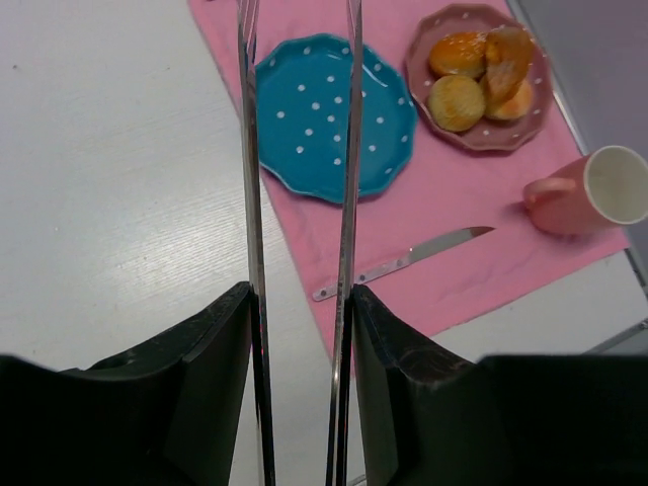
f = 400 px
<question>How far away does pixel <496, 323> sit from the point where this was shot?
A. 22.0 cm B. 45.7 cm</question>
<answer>B</answer>
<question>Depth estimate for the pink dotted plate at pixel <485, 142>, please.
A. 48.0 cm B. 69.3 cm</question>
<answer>A</answer>
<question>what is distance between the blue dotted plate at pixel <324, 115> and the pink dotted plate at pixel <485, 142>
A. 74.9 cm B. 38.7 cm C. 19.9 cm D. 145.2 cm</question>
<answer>C</answer>
